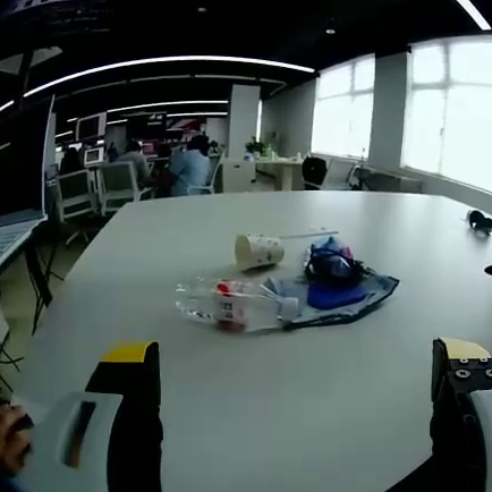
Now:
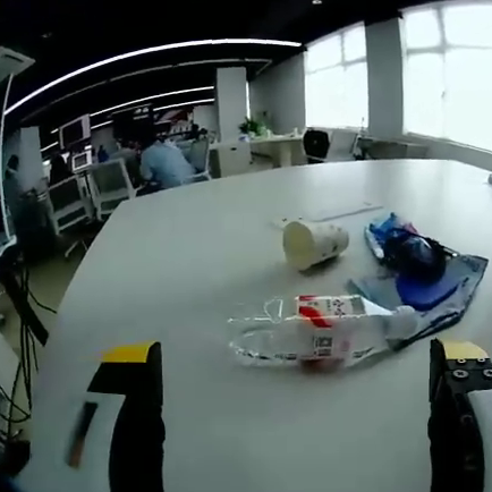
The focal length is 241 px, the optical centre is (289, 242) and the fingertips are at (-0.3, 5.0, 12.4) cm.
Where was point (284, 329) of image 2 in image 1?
[207, 295]
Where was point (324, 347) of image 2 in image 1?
[227, 310]
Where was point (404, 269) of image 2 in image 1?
[320, 278]
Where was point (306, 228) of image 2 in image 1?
[247, 239]
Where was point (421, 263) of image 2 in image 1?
[334, 276]
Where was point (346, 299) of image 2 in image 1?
[250, 285]
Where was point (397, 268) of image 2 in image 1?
[315, 277]
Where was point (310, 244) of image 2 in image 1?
[248, 251]
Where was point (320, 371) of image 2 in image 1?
[228, 330]
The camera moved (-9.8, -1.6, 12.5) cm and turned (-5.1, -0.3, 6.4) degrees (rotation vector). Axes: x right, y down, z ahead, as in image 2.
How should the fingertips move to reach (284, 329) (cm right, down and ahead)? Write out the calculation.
Match in image 1: (207, 295)
Lens distortion: too large to triangulate
Estimated depth: about 19.4 cm
Right of the camera: about -0.4 cm
Down from the camera: about 7.3 cm
Offset = (right, down, depth) - fingertips = (-0.4, 7.3, 19.4) - (-0.3, 5.0, 12.4) = (-0.1, 2.3, 7.0) cm
Would the fingertips close on that exact spot? no
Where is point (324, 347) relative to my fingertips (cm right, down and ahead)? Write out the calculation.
Match in image 1: (227, 310)
Lens distortion: small
With the camera's turn undone = (227, 310) rotated by (5.1, 0.3, -6.4) degrees = (236, 294)
Shift in x = 236 - 324 = -88 px
Pixels from centre = 236 - 289 = -53 px
Depth = (focal length * move right - pixels from centre * move ahead) / shift = (241 * (-9.8) - (-53) * 12.5) / (-88) = (-2361.8 - (-662.5)) / (-88) = -1699.3 / (-88) = 19.3 cm
Right of the camera: about 3.1 cm
Down from the camera: about 9.1 cm
Offset = (right, down, depth) - fingertips = (3.1, 9.1, 19.3) - (-0.3, 5.0, 12.4) = (3.4, 4.1, 6.9) cm
Would the fingertips close on that exact spot? no
